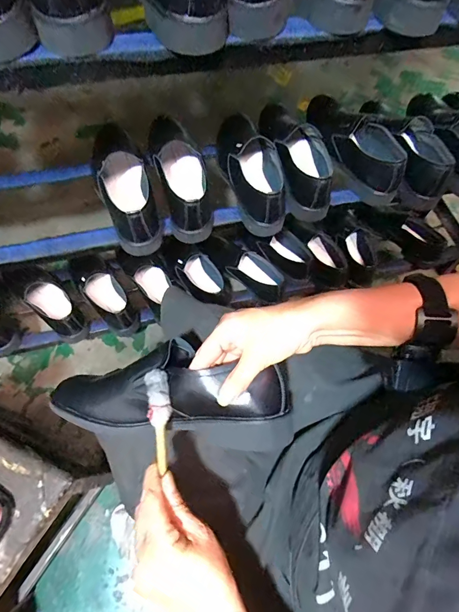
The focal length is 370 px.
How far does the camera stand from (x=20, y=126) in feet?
4.016

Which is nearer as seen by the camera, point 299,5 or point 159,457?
point 159,457

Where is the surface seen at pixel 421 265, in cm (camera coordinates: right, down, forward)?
(52.9, -11.0, 100.8)

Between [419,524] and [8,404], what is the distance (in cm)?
88.6

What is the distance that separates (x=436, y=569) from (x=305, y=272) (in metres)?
0.751

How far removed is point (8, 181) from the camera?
65.7 centimetres

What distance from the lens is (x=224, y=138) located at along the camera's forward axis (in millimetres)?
719

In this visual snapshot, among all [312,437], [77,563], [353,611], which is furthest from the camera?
[77,563]

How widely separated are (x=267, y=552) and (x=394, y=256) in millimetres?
841

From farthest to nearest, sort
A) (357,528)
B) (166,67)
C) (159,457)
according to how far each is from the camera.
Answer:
(166,67), (159,457), (357,528)

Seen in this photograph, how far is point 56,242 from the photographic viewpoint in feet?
2.014

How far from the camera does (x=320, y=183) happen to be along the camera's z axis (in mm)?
603

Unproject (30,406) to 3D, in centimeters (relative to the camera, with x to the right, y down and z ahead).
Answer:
(-46.6, 23.5, 85.7)

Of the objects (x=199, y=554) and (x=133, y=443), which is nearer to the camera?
(x=199, y=554)

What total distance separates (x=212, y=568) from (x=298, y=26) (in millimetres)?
520

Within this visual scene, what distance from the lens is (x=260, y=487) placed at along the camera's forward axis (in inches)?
16.54

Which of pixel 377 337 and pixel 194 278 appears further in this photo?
pixel 194 278

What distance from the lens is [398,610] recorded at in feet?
0.685

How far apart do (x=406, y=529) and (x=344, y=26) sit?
0.491 meters

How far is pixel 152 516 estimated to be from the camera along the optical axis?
1.006 ft

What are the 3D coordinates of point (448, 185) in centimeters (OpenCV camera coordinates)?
(42.5, -23.4, 71.0)

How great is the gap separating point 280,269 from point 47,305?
568 mm

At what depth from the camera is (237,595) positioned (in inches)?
11.71
